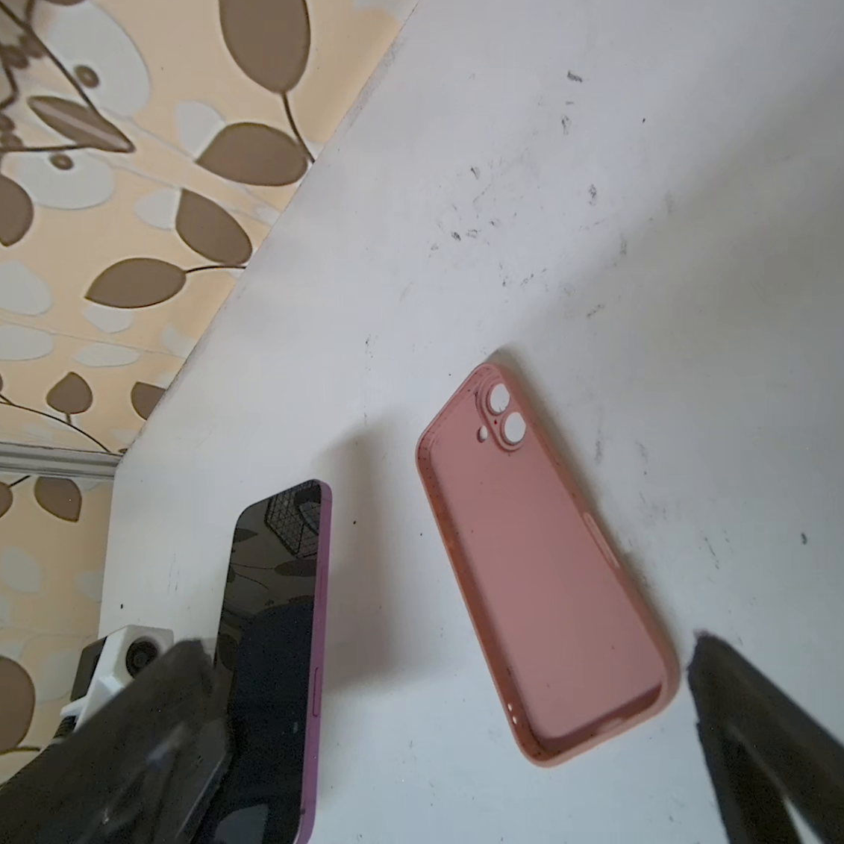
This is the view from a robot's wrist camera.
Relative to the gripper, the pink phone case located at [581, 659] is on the right.
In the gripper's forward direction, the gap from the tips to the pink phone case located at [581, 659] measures 6.7 centimeters.
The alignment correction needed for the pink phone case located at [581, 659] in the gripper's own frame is 5.3 centimeters right and 8.6 centimeters down.
